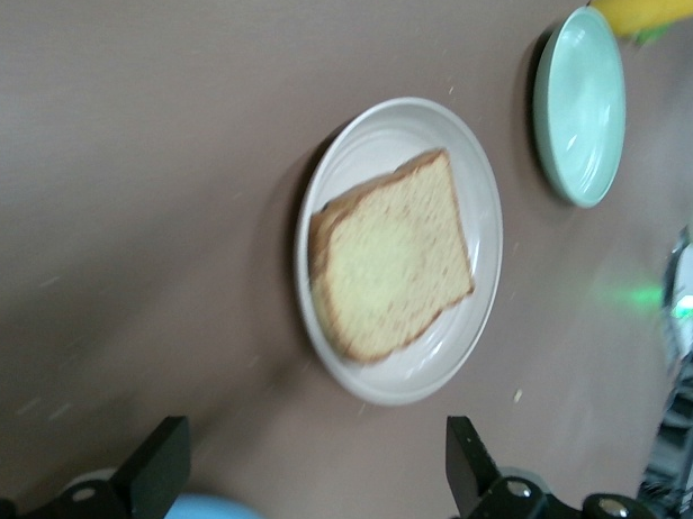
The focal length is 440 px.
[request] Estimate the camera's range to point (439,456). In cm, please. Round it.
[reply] about 37 cm
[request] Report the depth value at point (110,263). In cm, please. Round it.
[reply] about 19 cm
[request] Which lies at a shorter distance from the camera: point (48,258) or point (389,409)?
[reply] point (48,258)
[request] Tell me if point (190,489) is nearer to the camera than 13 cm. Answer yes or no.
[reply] no
